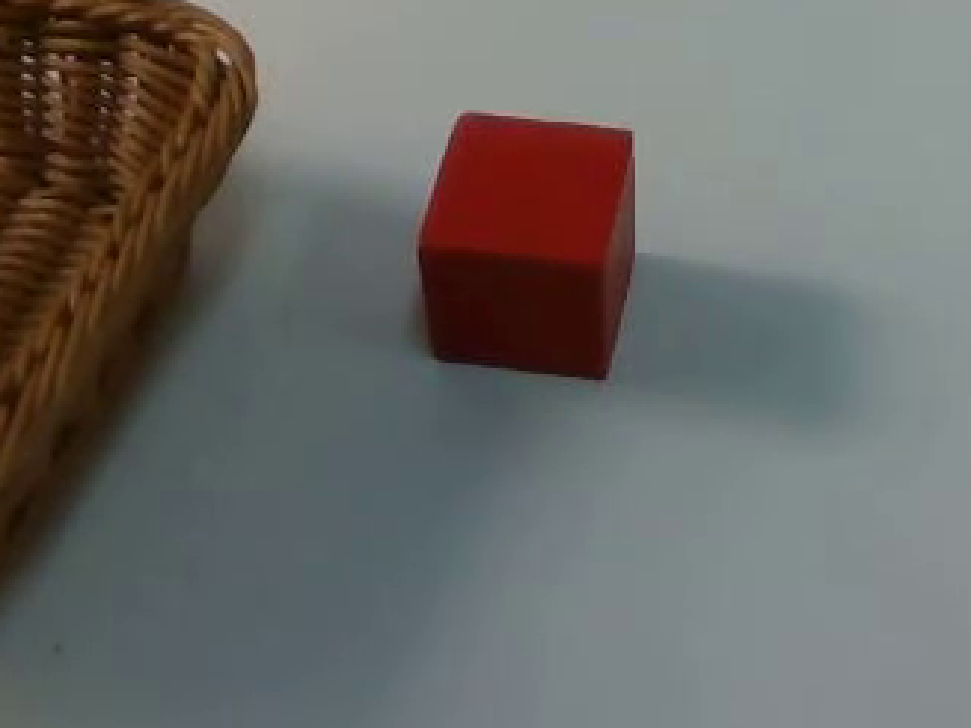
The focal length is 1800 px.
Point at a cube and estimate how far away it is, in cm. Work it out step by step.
Position in the image: (524, 245)
Opposite edges: (511, 370), (542, 119)
Size in pixels = sqrt((542 - 511)^2 + (370 - 119)^2) = 253 px
Physical size: about 6.9 cm
Distance from the camera = focal length * physical size / size in pixels = 1800 * 6.9 / 253 = 49.1 cm
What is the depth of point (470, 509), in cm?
46.9
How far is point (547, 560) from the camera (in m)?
0.458
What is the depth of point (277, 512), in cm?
47.0
